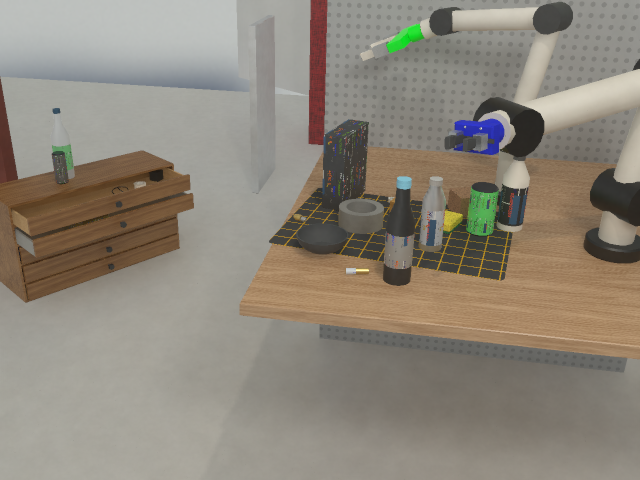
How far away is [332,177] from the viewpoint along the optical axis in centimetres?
181.3

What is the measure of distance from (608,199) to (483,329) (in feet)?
1.618

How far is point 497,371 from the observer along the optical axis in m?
2.545

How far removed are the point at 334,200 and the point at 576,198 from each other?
0.697m

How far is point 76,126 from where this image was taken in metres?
5.259

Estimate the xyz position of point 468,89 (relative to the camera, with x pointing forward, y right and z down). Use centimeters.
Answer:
(222.3, 47.5, -48.1)

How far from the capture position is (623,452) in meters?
2.173

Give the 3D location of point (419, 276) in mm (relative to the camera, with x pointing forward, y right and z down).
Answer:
(1521, 218, 80)

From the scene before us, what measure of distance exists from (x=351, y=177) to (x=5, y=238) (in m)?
1.712

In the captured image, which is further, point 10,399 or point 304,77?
point 304,77

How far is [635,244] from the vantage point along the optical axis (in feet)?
5.284

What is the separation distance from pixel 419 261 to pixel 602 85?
53.9 centimetres

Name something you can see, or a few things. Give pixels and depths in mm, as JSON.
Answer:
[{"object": "bowl", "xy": [322, 237], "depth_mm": 1665}, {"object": "bottle", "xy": [399, 236], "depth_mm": 1431}]

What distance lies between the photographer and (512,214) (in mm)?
1726

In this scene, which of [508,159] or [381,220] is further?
[508,159]

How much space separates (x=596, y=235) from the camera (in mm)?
1652

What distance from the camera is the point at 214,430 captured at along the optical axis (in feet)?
7.301

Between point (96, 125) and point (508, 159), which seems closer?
point (508, 159)
